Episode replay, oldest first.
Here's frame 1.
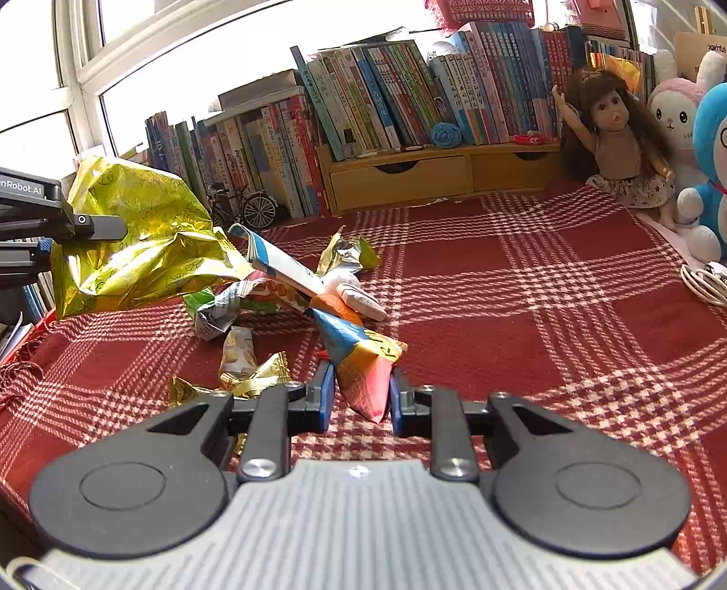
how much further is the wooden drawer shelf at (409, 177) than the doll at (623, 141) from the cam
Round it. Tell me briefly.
Roughly 0.19m farther from the camera.
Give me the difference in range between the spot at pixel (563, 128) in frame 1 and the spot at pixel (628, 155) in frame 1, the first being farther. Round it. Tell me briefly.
It's 0.07m deeper.
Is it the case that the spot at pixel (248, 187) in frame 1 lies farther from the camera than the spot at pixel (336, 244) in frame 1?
yes
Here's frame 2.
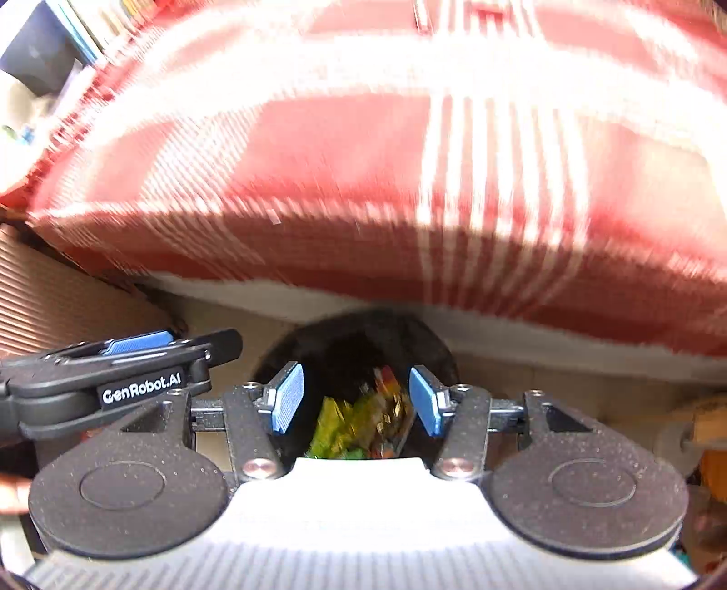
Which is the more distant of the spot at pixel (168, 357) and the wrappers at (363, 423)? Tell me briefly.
The wrappers at (363, 423) is deeper.
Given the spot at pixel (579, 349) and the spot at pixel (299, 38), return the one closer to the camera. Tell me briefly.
Should be the spot at pixel (299, 38).
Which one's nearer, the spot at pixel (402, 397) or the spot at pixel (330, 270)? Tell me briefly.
That's the spot at pixel (330, 270).
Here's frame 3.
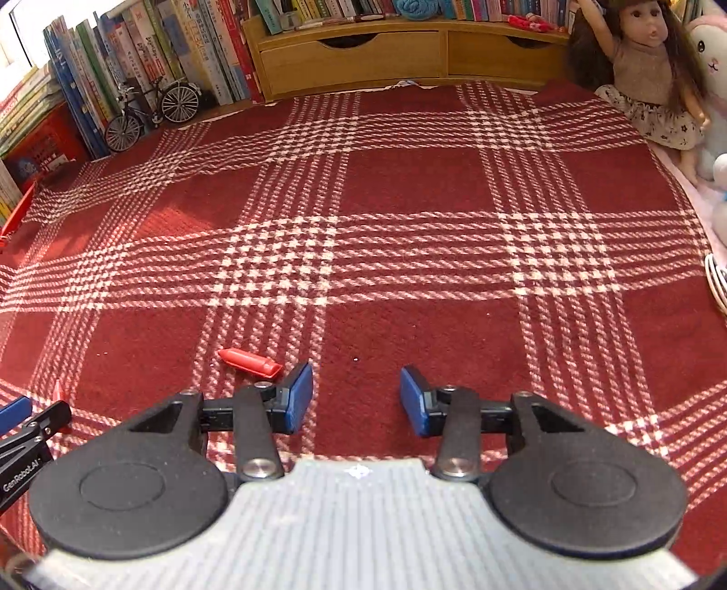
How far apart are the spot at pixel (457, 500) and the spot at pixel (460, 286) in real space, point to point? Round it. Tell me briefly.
Approximately 0.16m.
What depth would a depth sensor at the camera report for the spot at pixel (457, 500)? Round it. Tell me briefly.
Close to 0.05m.
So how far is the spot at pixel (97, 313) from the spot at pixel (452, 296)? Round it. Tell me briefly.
About 0.28m apart.
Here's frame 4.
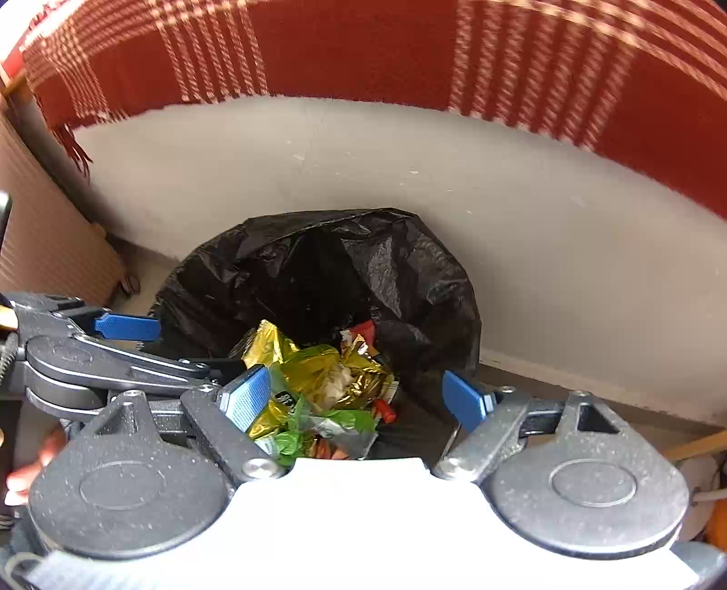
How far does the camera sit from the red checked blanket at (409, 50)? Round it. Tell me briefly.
Its depth is about 0.14m.
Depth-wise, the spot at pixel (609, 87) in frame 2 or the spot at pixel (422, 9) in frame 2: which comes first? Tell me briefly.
The spot at pixel (609, 87) in frame 2.
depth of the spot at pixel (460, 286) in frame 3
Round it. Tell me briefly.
The camera is 0.20m from the spot at pixel (460, 286) in frame 3.
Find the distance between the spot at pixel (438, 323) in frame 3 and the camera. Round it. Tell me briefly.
The camera is 0.19m from the spot at pixel (438, 323) in frame 3.
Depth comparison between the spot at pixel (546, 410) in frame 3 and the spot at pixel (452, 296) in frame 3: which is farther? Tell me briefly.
Looks like the spot at pixel (452, 296) in frame 3.
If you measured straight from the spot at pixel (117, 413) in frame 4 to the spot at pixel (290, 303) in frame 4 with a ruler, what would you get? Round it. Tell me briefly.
Around 0.29m.
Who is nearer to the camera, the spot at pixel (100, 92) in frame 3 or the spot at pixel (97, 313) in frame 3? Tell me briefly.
The spot at pixel (97, 313) in frame 3, it seems.
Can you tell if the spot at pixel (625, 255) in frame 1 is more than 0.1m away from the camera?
yes
